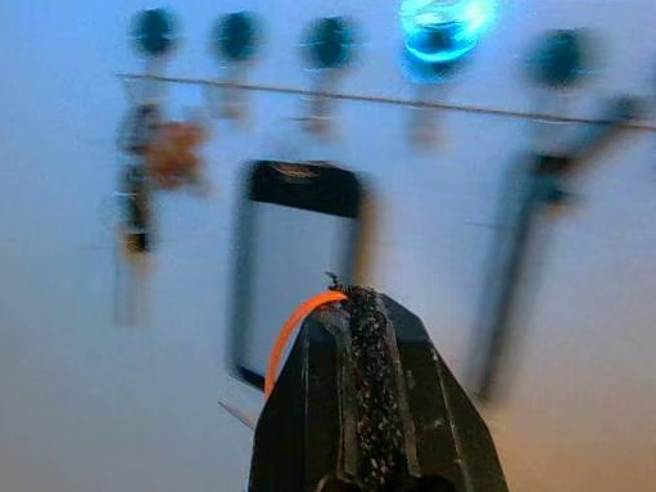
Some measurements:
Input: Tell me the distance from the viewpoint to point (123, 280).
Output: 0.282 m
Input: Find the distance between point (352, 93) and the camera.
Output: 0.210 m
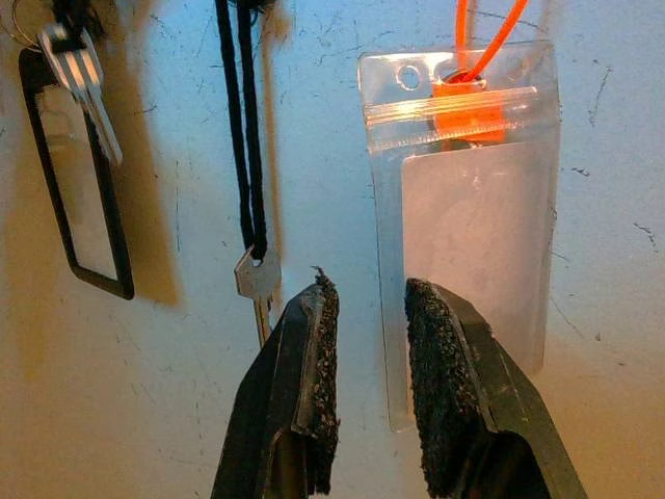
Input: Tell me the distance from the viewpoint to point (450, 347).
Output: 0.079 m
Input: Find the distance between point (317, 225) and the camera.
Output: 0.141 m
